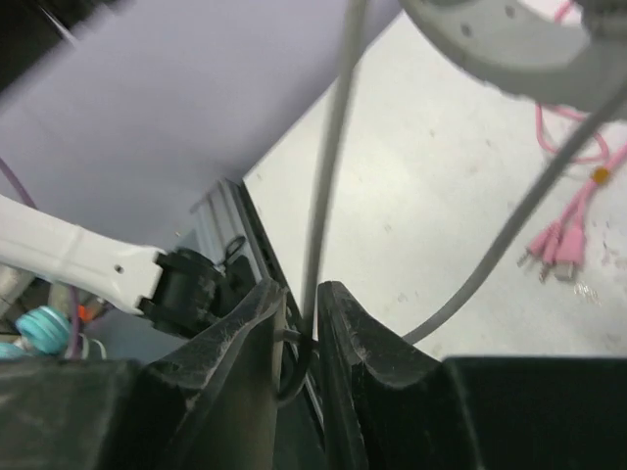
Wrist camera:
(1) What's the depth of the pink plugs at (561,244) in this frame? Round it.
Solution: 0.33 meters
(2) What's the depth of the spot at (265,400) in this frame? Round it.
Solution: 0.11 meters
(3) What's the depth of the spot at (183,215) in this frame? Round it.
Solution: 0.75 meters
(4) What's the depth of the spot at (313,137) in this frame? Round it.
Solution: 0.62 meters
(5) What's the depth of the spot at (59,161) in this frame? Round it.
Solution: 0.62 meters
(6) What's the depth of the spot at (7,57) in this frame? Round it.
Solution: 0.11 meters
